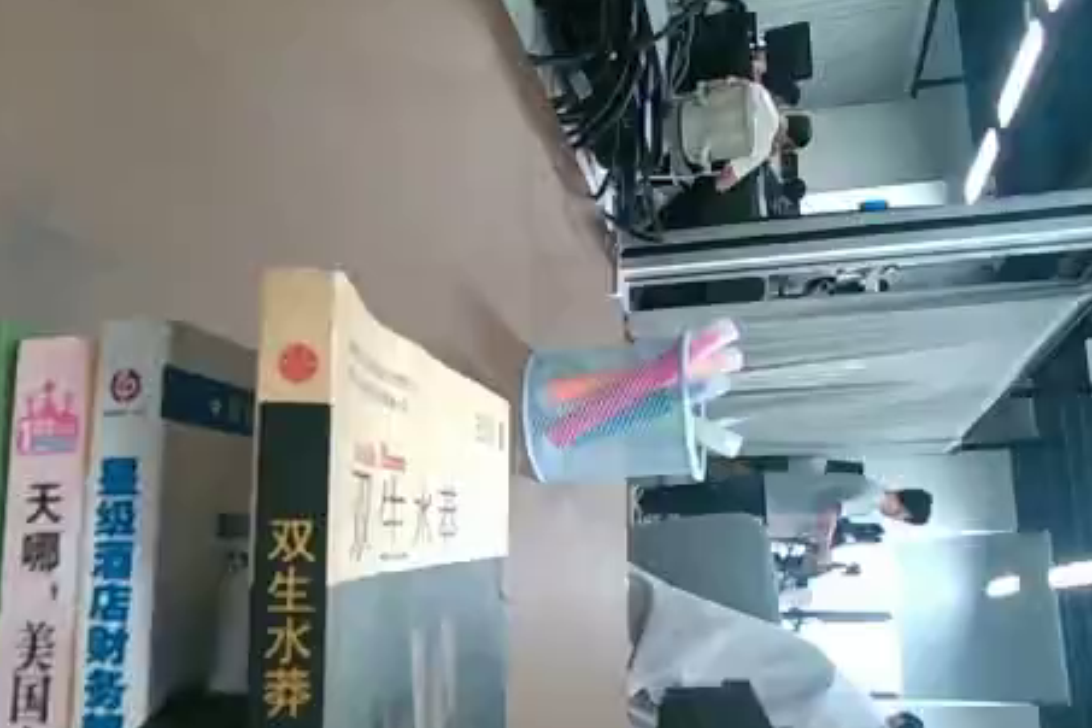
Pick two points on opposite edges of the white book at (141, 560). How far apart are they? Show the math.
Real size ≈ 2.6 cm
Edge pixels: (82, 556), (226, 566)
Size in pixels = √((226 - 82)² + (566 - 556)²) = 144 px
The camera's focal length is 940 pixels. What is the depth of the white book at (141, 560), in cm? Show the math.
Depth = focal length × real size / size in pixels = 940 × 2.6 / 144 = 17.0 cm
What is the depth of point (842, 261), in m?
0.837
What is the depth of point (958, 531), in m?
6.310
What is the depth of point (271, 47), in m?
0.294
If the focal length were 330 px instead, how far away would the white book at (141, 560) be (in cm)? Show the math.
Depth = focal length × real size / size in pixels = 330 × 2.6 / 144 = 6.0 cm
